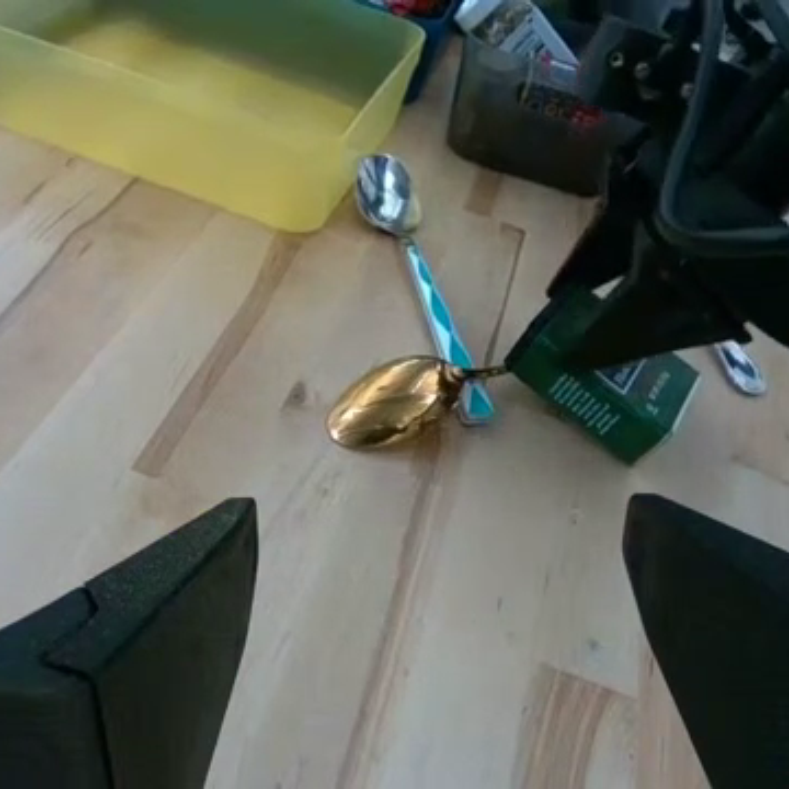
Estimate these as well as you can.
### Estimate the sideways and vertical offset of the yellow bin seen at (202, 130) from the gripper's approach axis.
4.2 inches to the left / 2.5 inches up.

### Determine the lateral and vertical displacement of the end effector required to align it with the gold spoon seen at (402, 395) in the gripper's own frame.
0.1 inches to the left / 2.1 inches down.

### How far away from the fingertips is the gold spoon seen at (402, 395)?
~8.5 inches.

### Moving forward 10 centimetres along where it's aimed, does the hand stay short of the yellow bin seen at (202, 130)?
Yes.

